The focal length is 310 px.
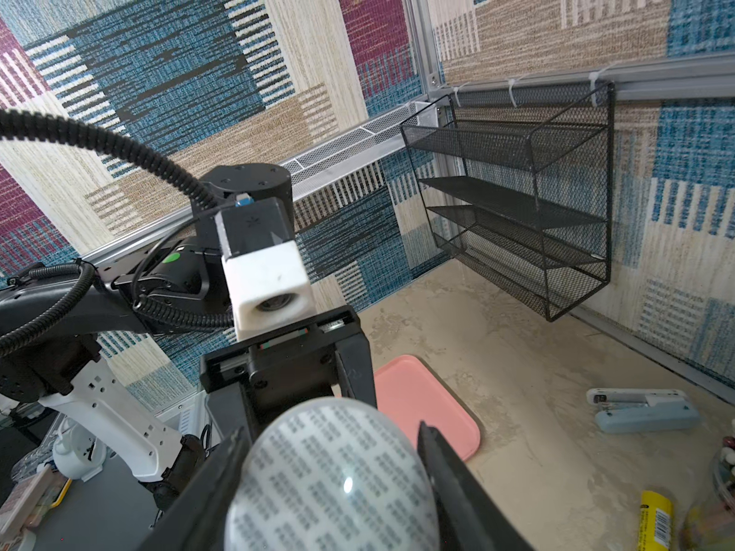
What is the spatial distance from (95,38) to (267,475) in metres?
0.72

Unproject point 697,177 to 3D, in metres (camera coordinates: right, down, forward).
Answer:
(0.395, -0.111, 0.420)

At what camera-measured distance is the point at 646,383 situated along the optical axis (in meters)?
0.51

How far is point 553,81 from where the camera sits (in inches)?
18.00

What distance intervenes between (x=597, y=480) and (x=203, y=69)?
2.820 feet

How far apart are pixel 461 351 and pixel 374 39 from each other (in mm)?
630

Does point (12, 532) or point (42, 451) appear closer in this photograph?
point (12, 532)

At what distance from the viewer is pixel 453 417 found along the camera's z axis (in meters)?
0.54

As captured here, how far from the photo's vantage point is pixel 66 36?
45.2 centimetres

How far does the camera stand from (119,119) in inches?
20.55

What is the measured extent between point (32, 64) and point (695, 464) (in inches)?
42.73

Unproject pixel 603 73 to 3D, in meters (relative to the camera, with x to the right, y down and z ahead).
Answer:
(0.279, -0.226, 0.402)

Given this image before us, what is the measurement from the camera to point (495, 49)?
0.56 meters

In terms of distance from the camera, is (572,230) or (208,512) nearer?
(208,512)

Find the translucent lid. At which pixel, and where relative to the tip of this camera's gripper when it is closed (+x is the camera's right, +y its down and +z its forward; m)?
(333, 500), offset (0.002, -0.002, -0.024)

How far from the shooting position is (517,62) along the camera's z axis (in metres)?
0.54

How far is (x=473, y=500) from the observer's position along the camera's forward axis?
0.215 ft

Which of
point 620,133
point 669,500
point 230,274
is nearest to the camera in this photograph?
point 230,274
